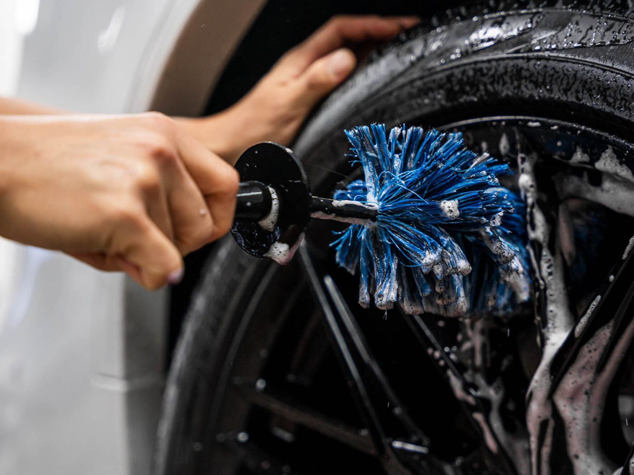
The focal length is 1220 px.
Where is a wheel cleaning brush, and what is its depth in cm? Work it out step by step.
Location: (399, 220)
Endpoints: (241, 184), (522, 250)
Apparent size = √((522 - 241)² + (250 - 184)²) = 289 px
Real size ≈ 20.9 cm
Distance = focal length · real size / apparent size = 1220 · 20.9 / 289 = 88.2 cm
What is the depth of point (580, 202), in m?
0.918
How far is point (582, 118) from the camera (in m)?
0.863
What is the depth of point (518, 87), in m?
0.895
